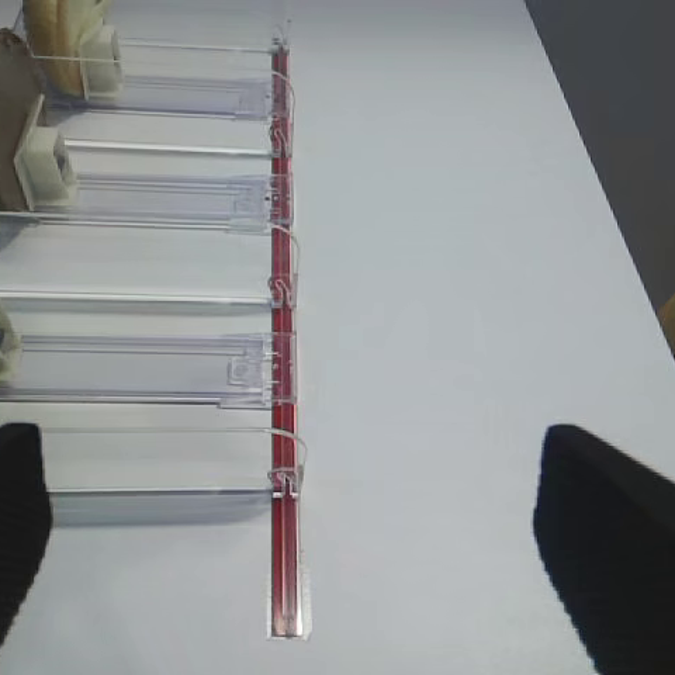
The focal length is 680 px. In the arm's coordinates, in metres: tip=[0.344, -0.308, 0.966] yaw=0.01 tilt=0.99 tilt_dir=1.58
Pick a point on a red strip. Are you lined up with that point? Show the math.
Red strip: at (283, 422)
Going straight down, the gripper lands at: (290, 644)
Error right in the image: about -0.004 m
Error up in the image: about 0.094 m
Image right, in the arm's axes = (cos(yaw), sin(yaw)) = (cos(0.01), sin(0.01)) = (1.000, 0.010)
Image up, in the arm's axes = (-sin(yaw), cos(yaw)) = (-0.010, 1.000)
Move = error right * image right + error up * image up = -0.004 * (1.000, 0.010) + 0.094 * (-0.010, 1.000) = (-0.005, 0.094) m
Target = tip + move = (0.344, -0.308) + (-0.005, 0.094) = (0.339, -0.214) m
Distance to move = sqrt((-0.005)^2 + 0.094^2) = 0.094 m
Lined up (within 0.02 m)? 0.094 >= 0.02, so no
